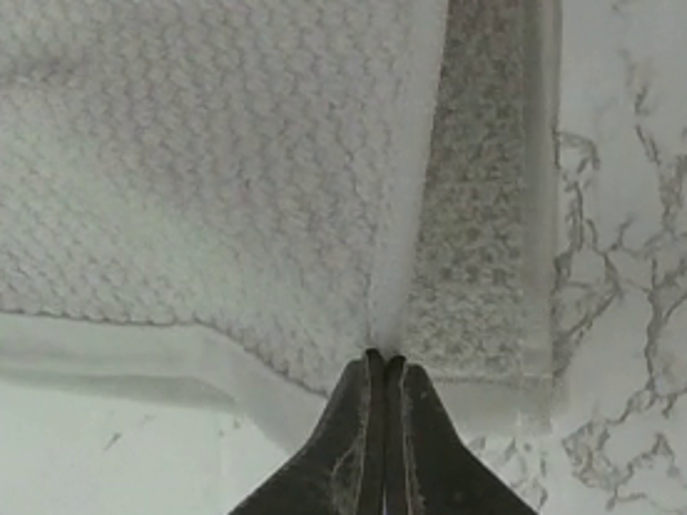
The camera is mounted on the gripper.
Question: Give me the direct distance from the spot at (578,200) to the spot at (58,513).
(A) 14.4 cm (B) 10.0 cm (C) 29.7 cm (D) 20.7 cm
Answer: A

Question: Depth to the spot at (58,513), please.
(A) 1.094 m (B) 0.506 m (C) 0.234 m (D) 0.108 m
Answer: C

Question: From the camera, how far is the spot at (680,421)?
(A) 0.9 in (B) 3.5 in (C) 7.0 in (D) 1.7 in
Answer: C

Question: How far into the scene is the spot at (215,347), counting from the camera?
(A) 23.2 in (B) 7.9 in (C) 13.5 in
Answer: B

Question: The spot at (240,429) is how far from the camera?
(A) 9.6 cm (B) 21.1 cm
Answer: B

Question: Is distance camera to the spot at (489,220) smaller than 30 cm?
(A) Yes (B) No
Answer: A

